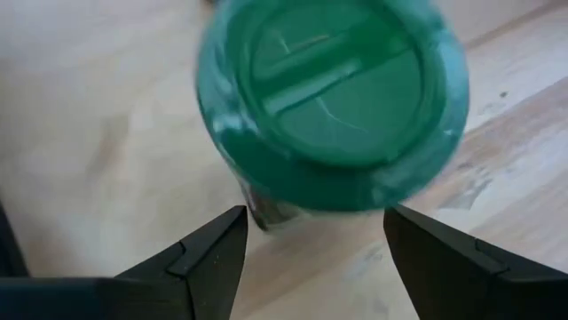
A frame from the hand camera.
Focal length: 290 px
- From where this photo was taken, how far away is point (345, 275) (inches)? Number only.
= 5.4
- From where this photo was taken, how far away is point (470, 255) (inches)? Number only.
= 2.5
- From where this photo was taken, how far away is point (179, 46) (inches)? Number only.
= 6.1
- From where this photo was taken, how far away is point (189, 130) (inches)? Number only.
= 5.8
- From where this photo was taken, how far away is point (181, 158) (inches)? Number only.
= 5.7
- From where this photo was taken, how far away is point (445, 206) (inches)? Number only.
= 5.8
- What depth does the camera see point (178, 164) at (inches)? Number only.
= 5.6
